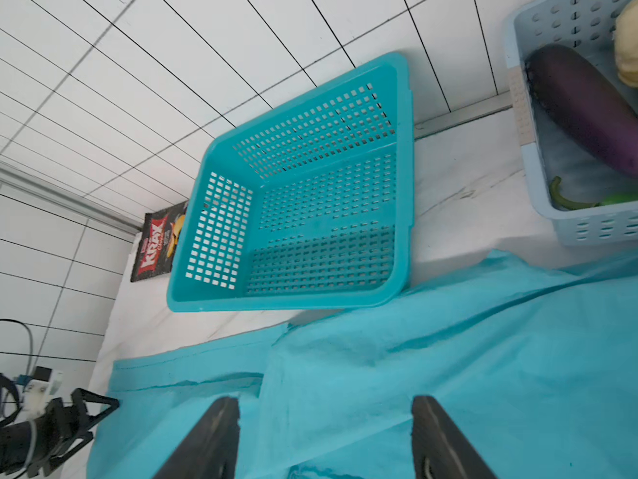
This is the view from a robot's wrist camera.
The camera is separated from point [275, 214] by 21.7 in.
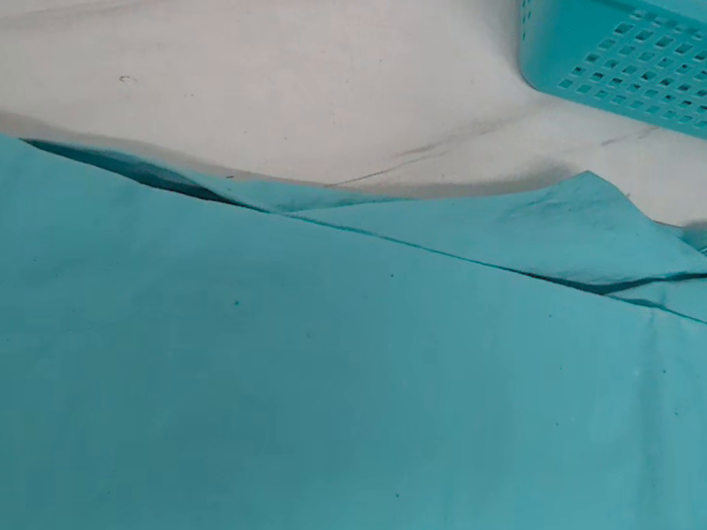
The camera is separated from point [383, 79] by 12.3 in.
